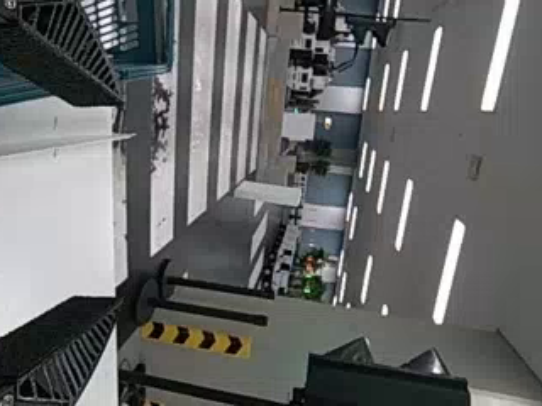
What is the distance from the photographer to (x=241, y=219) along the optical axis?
5826 mm

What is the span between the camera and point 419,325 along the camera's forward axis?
9.758 feet

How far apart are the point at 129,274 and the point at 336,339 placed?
1.528 metres

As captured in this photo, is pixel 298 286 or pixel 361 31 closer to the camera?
pixel 361 31

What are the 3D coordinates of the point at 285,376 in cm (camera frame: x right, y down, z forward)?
(9.4, 116.6, 246.7)

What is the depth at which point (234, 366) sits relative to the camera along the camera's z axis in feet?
8.202

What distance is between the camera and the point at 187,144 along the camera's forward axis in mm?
3045

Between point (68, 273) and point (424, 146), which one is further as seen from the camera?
point (424, 146)

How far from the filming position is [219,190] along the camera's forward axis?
4210 mm

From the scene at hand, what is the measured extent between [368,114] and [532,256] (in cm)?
926.8

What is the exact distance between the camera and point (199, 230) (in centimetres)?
367.5

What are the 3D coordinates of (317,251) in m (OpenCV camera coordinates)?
(1.384, 1.451, 11.146)

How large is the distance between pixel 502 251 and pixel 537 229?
47.8cm

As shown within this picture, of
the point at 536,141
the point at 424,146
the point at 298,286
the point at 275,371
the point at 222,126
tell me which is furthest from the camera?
the point at 298,286

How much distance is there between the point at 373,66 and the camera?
442.78 inches

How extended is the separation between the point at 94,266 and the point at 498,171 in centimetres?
361.4

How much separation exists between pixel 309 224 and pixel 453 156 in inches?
318.13

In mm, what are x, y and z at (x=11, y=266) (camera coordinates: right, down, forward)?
(-317, 78, 431)

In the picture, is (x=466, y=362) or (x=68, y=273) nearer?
(x=68, y=273)

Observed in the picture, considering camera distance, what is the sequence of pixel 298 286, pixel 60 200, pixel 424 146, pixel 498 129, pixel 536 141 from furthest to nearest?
1. pixel 298 286
2. pixel 424 146
3. pixel 498 129
4. pixel 536 141
5. pixel 60 200

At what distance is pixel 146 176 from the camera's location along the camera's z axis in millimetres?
2378

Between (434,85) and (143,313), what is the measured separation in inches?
207.62

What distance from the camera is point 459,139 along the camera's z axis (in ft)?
14.330
